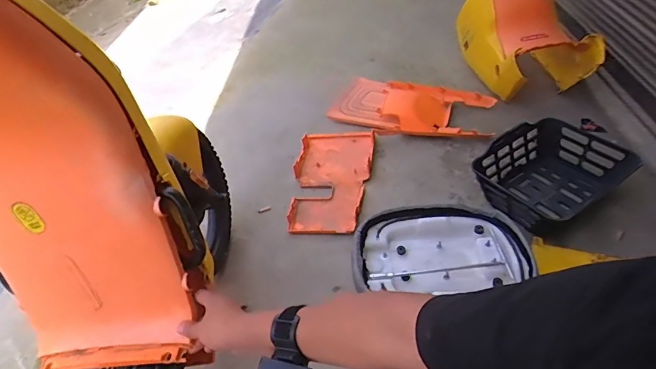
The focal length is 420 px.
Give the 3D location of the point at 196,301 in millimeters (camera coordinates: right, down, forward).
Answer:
(-200, 178, 632)

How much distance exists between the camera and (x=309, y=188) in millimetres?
1221

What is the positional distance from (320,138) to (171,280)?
0.850 meters

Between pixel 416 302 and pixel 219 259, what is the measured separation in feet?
2.319

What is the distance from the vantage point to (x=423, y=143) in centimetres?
132.2

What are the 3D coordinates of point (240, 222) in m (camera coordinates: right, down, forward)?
(-0.245, 0.108, 1.170)

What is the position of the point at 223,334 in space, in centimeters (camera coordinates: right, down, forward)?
(-14.3, 20.5, 56.8)

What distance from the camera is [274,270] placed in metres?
1.041

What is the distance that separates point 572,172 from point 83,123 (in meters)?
1.167

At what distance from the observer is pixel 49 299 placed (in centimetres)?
63.3

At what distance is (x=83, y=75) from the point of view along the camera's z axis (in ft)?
1.597

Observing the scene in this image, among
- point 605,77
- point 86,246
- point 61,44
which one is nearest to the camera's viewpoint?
point 61,44

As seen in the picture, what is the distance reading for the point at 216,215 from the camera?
1051 mm

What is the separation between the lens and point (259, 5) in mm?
2388

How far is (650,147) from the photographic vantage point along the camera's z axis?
1137 millimetres

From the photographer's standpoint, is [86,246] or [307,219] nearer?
[86,246]

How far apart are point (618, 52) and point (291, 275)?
127.7 centimetres

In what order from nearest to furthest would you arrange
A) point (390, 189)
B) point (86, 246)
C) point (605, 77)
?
point (86, 246)
point (390, 189)
point (605, 77)

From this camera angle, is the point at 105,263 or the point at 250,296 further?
the point at 250,296

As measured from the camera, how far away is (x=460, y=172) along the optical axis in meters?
1.200

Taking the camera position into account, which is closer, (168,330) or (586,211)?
(168,330)

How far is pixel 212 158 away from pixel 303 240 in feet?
1.038

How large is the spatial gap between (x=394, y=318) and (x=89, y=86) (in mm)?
441
